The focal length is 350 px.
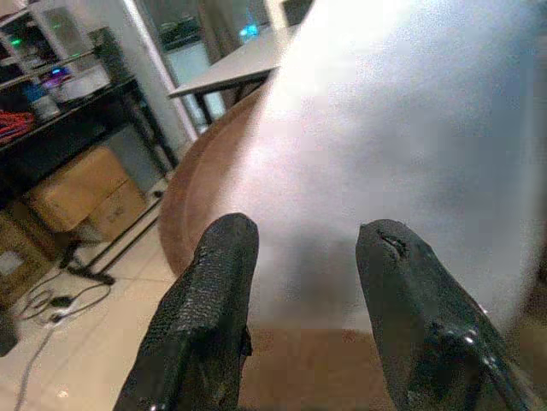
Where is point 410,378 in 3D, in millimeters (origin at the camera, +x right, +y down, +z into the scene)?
(26, 34, 67)

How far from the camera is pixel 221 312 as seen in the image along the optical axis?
0.063 m

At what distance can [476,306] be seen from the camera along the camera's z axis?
6.5cm

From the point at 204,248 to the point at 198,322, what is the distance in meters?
0.019

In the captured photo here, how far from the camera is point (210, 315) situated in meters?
0.061

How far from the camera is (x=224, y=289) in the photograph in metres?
0.066

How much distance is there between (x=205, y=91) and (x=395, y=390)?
102.0 cm

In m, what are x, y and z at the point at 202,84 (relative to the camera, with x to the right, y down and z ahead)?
(-0.212, -0.345, 0.994)

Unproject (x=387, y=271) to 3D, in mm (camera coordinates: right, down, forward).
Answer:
(25, 15, 77)

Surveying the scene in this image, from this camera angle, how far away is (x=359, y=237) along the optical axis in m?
0.096

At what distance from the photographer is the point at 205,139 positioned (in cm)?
77.9

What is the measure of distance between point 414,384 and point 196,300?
0.045 metres

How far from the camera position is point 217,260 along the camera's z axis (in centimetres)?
7.2

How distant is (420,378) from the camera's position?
0.214 feet

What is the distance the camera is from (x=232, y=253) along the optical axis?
76 millimetres

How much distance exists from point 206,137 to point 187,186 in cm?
12.8
